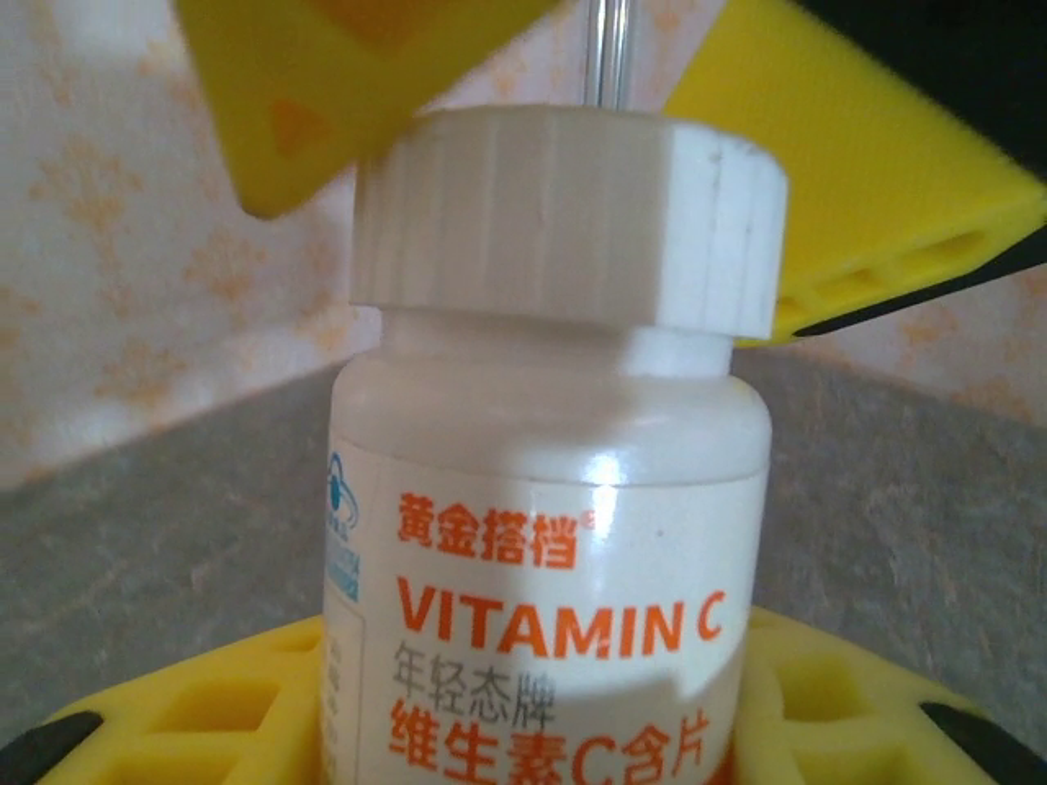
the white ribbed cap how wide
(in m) 0.015 meters
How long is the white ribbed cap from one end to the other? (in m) 0.037 meters
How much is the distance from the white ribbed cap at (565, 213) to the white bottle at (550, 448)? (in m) 0.017 meters
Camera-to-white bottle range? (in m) 0.046 meters
